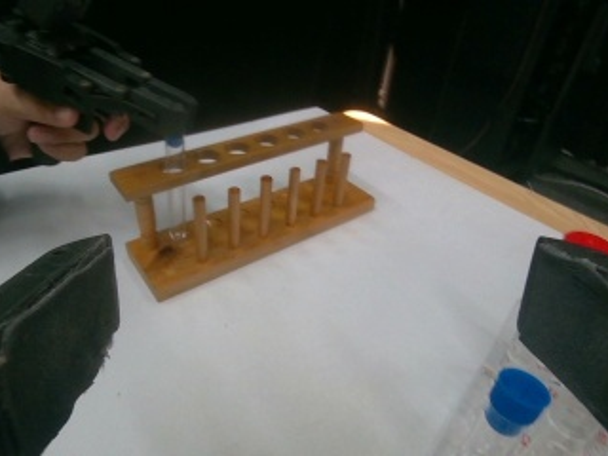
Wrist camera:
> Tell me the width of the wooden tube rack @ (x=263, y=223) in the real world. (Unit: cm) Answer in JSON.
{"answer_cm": 10.4}
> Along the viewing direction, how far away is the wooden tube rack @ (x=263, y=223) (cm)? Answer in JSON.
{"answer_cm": 35.6}
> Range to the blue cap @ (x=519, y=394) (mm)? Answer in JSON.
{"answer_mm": 138}
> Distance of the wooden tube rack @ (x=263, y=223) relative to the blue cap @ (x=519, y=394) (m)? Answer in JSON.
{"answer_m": 0.244}
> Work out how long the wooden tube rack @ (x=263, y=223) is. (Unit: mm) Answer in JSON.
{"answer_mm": 194}
